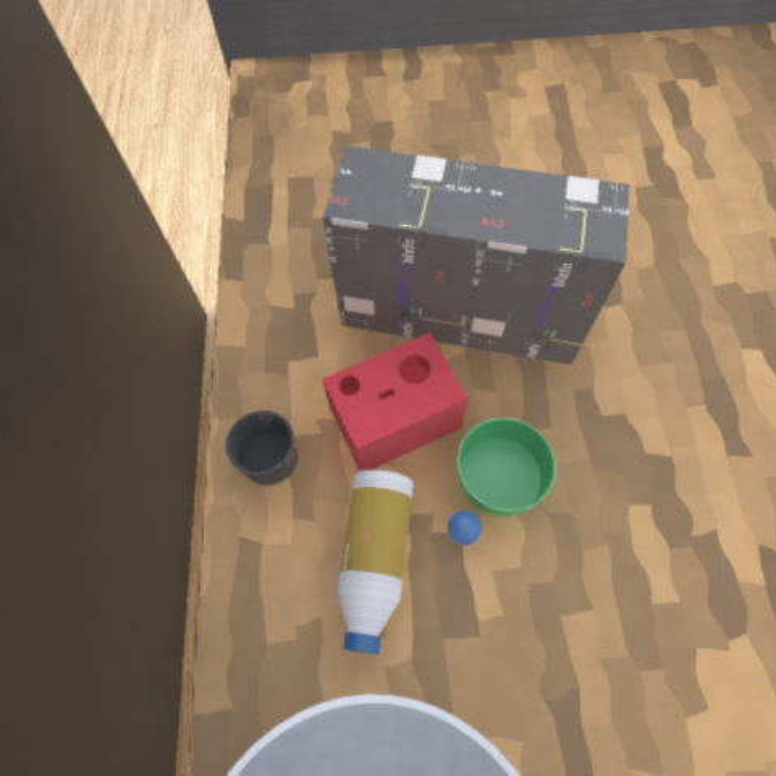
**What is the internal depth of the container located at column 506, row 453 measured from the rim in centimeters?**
3.7 cm

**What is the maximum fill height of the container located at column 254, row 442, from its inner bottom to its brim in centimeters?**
4.0 cm

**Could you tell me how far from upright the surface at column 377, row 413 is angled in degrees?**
90 deg

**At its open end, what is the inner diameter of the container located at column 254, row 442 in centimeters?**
5.7 cm

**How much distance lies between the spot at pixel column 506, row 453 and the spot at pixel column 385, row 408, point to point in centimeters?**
13.5 cm

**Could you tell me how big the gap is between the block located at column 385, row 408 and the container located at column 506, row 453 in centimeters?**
1.7 cm

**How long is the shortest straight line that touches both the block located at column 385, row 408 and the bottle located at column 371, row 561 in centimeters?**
1.1 cm

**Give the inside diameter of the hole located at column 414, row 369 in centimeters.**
3.0 cm

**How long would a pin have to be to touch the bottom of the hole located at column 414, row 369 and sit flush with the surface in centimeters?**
1.9 cm

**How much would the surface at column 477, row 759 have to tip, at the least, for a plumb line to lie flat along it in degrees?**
20 deg

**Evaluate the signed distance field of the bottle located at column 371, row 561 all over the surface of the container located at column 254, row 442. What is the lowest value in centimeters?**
6.0 cm

